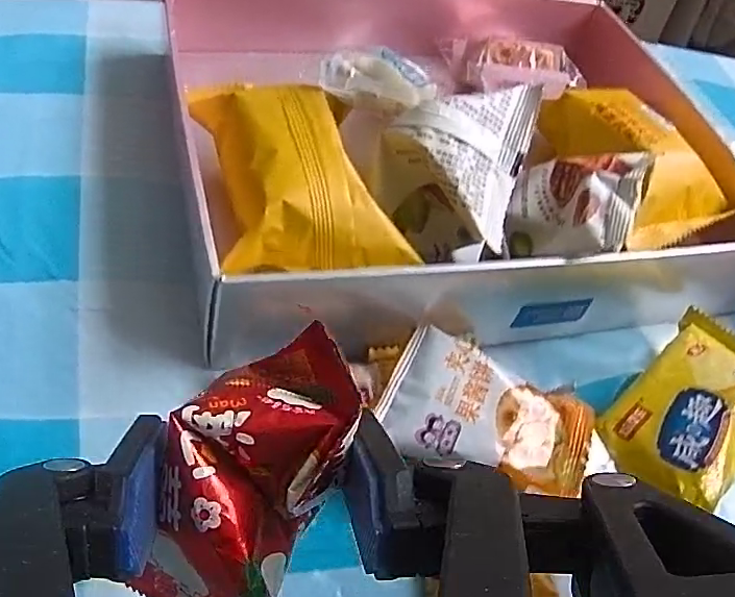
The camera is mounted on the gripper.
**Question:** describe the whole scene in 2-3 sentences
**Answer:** A black two-jaw gripper with blue pads has a shiny red snack packet between its jaws. Behind it is an open box, pink inside and pale outside, holding yellow, white and clear wrapped snacks. More packets lie in front of the box on a blue and white checked cloth.

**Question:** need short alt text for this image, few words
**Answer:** Gripper with wrapped snacks and an open box

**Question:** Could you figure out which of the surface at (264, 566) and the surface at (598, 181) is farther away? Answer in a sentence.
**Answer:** The more distant is the surface at (598, 181).

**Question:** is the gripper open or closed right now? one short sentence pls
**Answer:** The jaws are partly open, with a wrapped packet between them.

